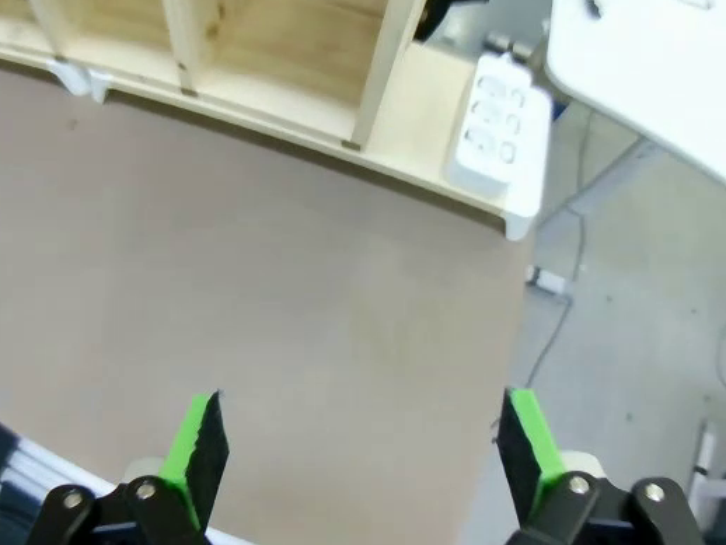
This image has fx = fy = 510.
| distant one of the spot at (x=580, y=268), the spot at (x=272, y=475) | the spot at (x=580, y=268) |
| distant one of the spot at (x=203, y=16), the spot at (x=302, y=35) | the spot at (x=302, y=35) |
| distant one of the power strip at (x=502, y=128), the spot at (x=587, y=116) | the spot at (x=587, y=116) |
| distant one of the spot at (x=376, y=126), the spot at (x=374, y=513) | the spot at (x=376, y=126) |
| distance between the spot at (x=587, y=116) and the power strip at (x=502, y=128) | 1.641 m |
